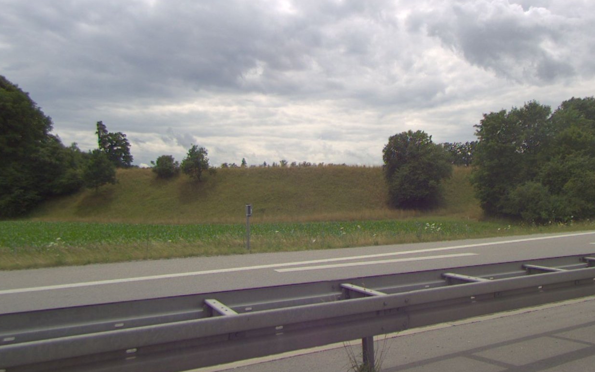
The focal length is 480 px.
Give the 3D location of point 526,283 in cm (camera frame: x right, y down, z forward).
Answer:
(234, 96, 477)

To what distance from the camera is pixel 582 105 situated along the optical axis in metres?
66.2

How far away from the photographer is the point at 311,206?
77.0 metres

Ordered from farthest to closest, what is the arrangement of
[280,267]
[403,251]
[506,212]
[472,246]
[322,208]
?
1. [322,208]
2. [506,212]
3. [472,246]
4. [403,251]
5. [280,267]

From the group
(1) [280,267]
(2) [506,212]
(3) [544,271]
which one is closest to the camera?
(3) [544,271]

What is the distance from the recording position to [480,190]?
6210cm

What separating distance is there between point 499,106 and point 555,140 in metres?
8.57

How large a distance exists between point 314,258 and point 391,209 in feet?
203

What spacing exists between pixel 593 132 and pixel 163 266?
61375mm

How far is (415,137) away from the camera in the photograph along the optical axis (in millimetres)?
78261

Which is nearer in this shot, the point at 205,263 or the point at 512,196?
the point at 205,263

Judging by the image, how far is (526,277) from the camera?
181 inches

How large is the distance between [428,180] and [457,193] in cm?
850

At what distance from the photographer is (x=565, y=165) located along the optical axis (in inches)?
2172

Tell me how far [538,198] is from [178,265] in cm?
5298

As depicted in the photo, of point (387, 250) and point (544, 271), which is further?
point (387, 250)

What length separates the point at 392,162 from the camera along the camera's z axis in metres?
77.5

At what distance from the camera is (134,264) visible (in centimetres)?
1046

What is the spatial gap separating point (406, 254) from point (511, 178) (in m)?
56.0

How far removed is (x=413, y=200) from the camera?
7544 cm

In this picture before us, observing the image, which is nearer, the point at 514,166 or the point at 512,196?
the point at 512,196

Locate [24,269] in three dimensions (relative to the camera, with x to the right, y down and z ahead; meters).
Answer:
(-5.51, 1.62, 9.91)

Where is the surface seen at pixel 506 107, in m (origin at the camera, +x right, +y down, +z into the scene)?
(28.84, -10.35, 64.57)
